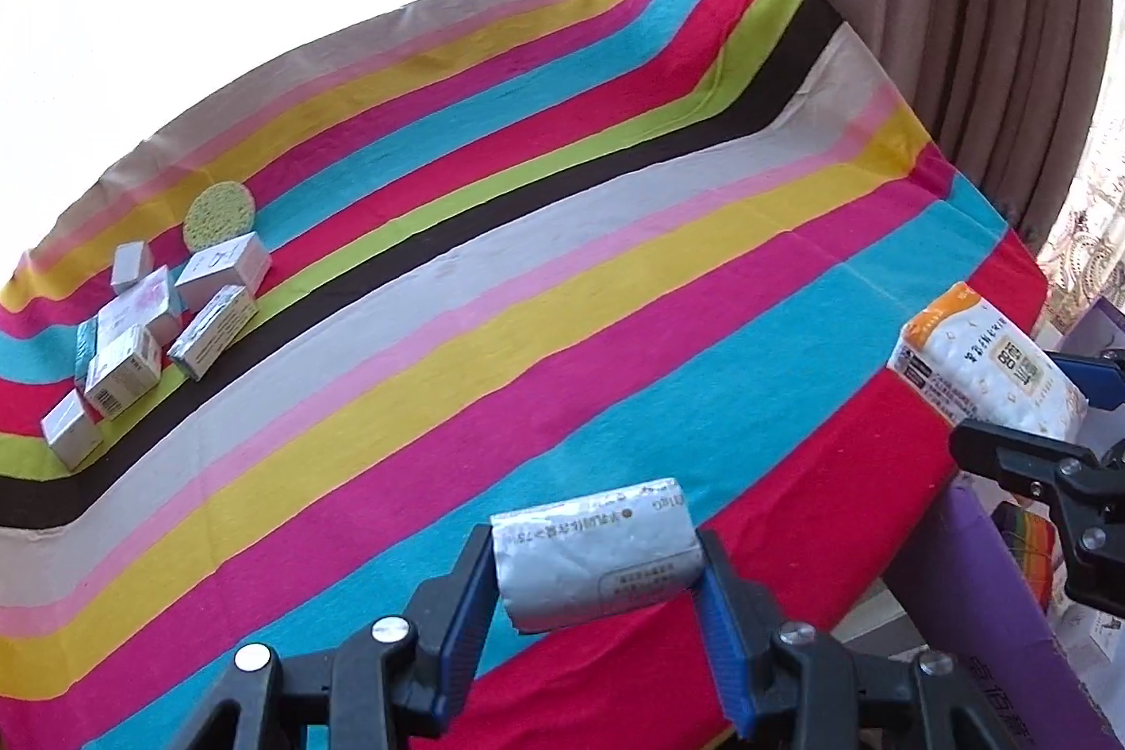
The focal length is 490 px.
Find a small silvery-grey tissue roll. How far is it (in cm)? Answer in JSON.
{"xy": [596, 555], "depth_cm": 10.0}
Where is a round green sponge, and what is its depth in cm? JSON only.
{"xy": [221, 215], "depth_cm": 32.8}
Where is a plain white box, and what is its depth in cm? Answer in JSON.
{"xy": [239, 262], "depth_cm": 29.0}
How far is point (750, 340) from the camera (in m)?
0.24
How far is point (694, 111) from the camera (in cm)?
39.9
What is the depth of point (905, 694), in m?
0.06
